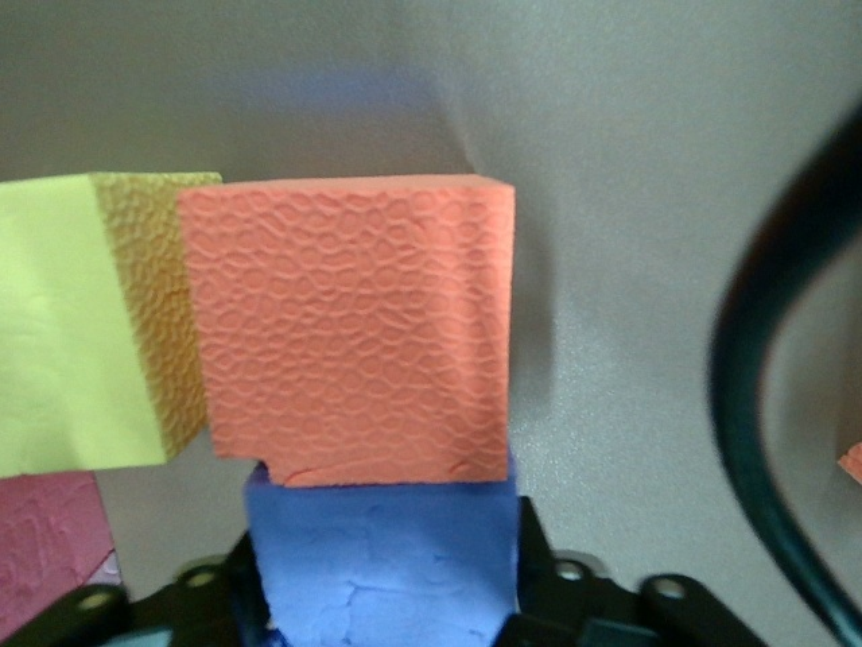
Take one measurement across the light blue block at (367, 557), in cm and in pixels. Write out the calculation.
Real size ≈ 5.7 cm
Opposite edges: (257, 556), (517, 559)
Size in pixels = √((517 - 257)² + (559 - 556)²) = 260 px
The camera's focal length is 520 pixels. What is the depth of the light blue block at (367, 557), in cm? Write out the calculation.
Distance = focal length · real size / size in pixels = 520 · 5.7 / 260 = 11.4 cm
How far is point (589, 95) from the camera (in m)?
0.145
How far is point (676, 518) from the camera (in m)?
0.181
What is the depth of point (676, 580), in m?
0.103
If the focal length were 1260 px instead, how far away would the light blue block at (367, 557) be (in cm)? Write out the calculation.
Distance = focal length · real size / size in pixels = 1260 · 5.7 / 260 = 27.6 cm
